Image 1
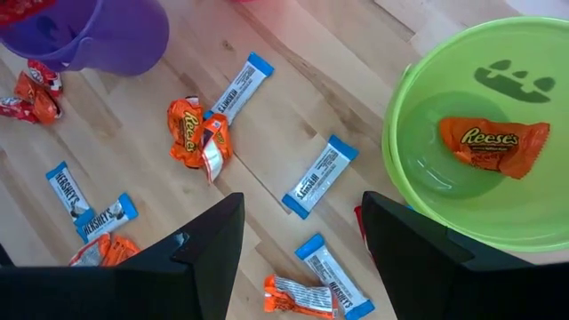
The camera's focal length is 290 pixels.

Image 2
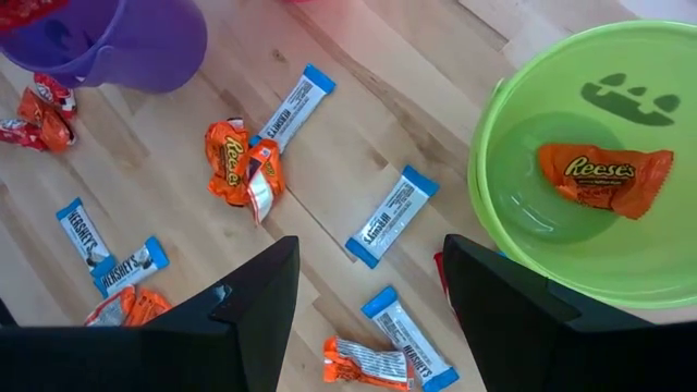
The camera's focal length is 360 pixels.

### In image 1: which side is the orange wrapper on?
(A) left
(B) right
B

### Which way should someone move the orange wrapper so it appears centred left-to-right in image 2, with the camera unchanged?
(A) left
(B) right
A

